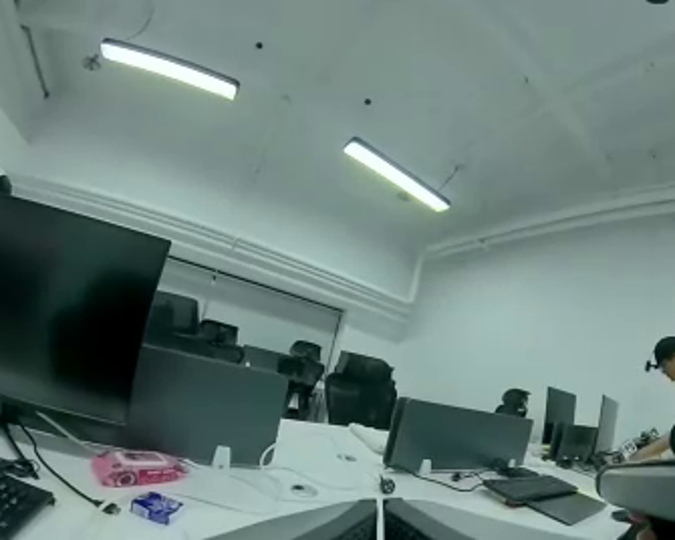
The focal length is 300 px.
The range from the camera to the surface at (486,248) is 3.52 metres.
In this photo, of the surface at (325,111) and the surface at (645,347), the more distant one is the surface at (325,111).
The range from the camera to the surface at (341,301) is 3.96 metres.
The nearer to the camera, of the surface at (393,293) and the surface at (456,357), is the surface at (456,357).
